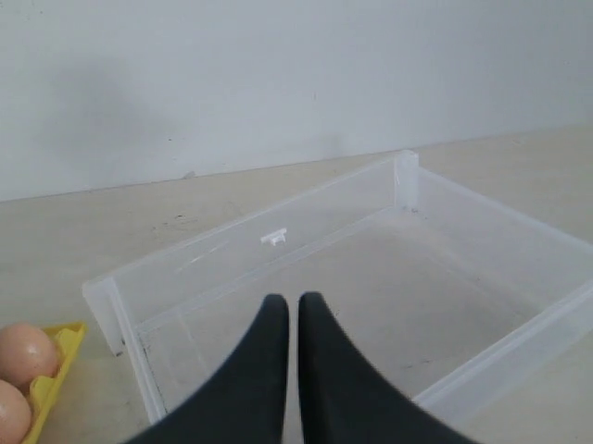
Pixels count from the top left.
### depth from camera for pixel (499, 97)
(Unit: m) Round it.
Approximately 0.64 m.

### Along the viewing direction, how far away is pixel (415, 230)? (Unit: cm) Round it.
That's 49 cm.

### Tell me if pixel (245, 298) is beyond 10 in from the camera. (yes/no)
yes

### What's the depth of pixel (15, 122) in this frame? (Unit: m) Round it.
Roughly 0.68 m from the viewpoint.

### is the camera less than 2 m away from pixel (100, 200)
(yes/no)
yes

